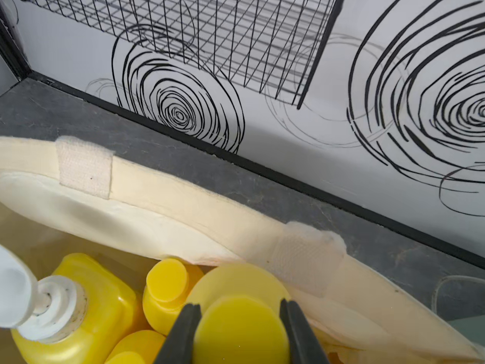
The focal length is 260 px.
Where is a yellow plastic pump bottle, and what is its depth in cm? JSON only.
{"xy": [70, 314], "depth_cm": 16.4}
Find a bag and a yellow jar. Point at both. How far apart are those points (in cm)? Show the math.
Bag: at (57, 199), depth ≈ 19.2 cm
Yellow jar: at (173, 277), depth ≈ 18.2 cm
Gap in the image plane ≈ 10.1 cm
Depth gap = 19.2 - 18.2 = 1.0 cm
Distance = √(gap in the image plane² + depth gap²) = √(10.1² + 1.0²) = 10.1 cm
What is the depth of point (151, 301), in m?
0.186
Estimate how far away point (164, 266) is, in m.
0.185
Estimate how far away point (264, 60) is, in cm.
40.4
